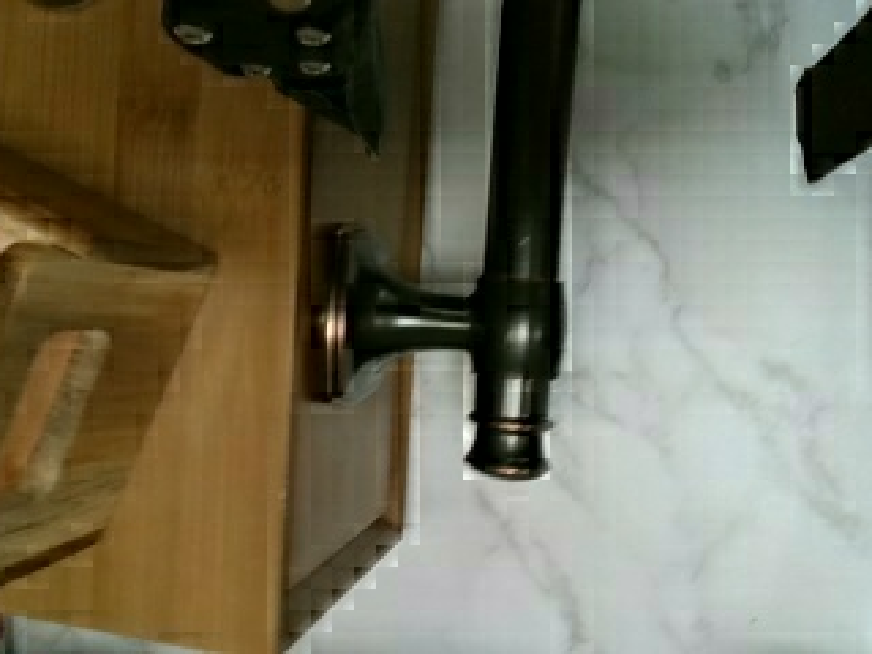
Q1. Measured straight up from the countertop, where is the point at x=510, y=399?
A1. 8.4 cm

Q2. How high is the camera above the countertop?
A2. 31.2 cm

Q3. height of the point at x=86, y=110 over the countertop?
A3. 12.7 cm

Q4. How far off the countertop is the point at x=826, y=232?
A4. 0.0 cm

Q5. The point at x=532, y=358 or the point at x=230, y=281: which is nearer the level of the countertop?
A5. the point at x=532, y=358

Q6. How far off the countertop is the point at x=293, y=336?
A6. 12.5 cm

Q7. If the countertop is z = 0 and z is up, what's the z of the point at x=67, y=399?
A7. 16.2 cm

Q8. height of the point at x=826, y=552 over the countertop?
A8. 0.0 cm

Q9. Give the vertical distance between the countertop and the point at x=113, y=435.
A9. 14.0 cm

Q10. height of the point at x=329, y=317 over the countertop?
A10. 10.5 cm

